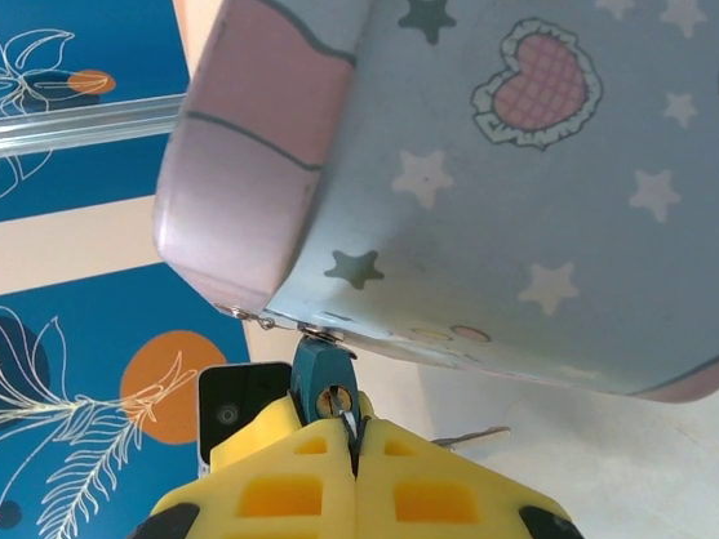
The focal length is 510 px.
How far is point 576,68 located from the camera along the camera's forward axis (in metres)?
0.08

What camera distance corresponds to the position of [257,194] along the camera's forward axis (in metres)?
0.07

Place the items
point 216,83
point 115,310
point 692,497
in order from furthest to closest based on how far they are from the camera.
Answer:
point 115,310, point 692,497, point 216,83

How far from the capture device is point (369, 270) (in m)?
0.08

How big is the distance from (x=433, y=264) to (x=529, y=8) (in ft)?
0.14

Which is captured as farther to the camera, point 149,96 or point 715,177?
point 149,96

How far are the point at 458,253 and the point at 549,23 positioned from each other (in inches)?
1.57

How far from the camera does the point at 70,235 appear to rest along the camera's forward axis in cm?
74.8

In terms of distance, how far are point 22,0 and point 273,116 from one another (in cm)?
63.8

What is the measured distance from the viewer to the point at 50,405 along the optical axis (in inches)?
27.53

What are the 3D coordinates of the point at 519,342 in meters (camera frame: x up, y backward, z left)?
(-0.013, -0.093, -0.029)

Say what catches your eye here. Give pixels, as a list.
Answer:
- key (345, 411)

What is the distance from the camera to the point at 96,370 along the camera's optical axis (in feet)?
2.36

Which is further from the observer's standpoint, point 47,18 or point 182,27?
point 182,27

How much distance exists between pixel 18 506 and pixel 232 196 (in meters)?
0.81

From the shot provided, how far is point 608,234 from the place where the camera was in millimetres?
86

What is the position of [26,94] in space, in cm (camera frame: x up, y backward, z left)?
(24.2, -68.5, 46.0)

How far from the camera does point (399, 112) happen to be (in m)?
0.08
